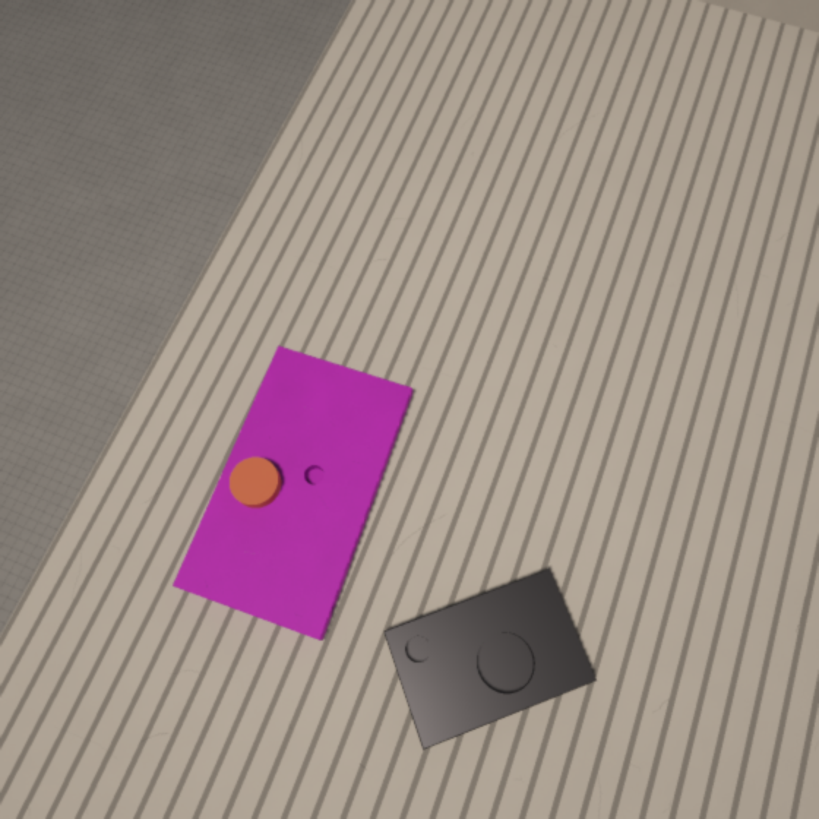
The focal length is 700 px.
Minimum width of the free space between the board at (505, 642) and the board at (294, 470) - 2.2 cm
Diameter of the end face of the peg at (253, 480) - 2.0 cm
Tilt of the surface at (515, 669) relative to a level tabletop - 0 degrees
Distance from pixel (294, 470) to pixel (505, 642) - 11.2 cm
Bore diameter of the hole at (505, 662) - 2.3 cm
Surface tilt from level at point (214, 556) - 0 degrees
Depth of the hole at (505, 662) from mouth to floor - 0.5 cm
